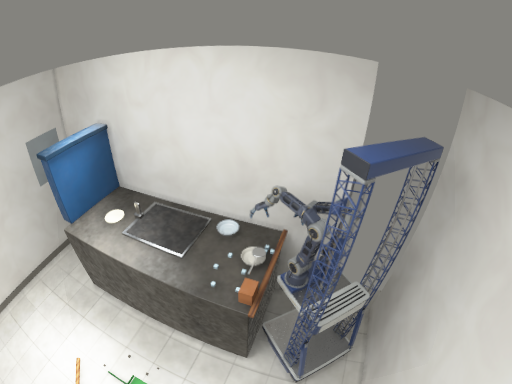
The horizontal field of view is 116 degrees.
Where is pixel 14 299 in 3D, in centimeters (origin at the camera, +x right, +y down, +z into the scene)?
(-297.0, 132.2, 190.4)

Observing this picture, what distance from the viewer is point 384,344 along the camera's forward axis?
1.559 m

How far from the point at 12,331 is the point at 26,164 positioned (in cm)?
192.7

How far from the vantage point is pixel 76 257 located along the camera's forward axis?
2661 mm

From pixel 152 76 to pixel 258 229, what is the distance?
1.532 m

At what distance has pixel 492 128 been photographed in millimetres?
818

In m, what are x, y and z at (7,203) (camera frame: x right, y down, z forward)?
(-2.758, 0.128, 1.854)

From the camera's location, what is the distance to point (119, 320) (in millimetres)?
2067

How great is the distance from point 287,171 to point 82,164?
1.884 metres

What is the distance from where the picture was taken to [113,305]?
86.60 inches

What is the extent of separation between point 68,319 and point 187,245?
1.731m

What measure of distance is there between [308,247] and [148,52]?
5.964 ft

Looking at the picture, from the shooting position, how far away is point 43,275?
91.12 inches

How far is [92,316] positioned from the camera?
2.036m

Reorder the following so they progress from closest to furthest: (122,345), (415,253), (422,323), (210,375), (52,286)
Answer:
(422,323), (415,253), (210,375), (122,345), (52,286)

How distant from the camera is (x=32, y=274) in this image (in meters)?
2.226

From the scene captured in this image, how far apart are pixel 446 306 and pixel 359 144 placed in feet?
3.634

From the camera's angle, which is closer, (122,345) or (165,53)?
(165,53)

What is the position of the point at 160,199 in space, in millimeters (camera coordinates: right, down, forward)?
(-953, 75, 2412)

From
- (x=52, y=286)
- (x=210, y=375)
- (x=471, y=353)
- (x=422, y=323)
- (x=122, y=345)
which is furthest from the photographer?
(x=52, y=286)

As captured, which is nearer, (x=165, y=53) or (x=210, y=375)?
(x=165, y=53)

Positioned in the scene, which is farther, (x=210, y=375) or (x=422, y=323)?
(x=210, y=375)

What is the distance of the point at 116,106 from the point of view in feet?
6.649
